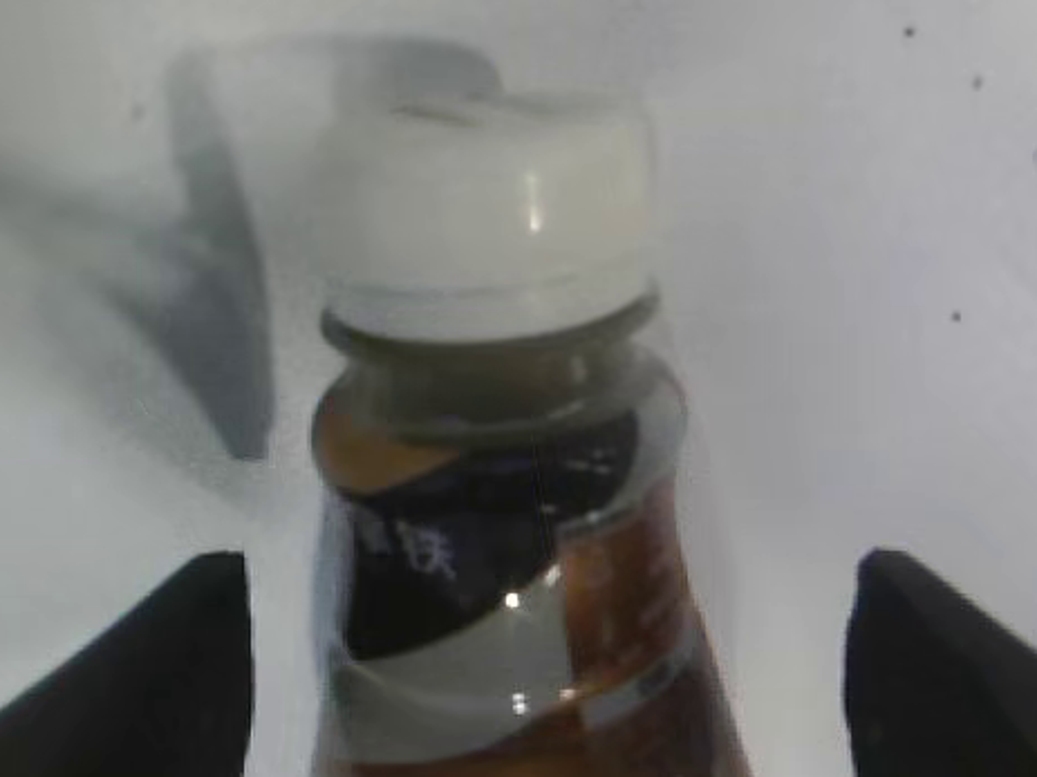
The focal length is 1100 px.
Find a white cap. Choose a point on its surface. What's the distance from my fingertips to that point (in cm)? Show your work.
Where the fingertips would meet: at (553, 632), depth ≈ 12.0 cm
White cap: at (469, 220), depth ≈ 9.2 cm
Forward = object depth − fingertip depth = 9.2 − 12.0 = -2.8 cm
Right of the fingertips ≈ -0.8 cm
Down from the fingertips ≈ -4.2 cm
Distance = √(forward² + right² + down²) = √((-2.8)² + (-0.8)² + (-4.2)²) = 5.1 cm
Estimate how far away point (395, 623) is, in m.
0.11
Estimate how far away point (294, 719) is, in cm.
15.8
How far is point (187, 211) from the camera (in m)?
0.13
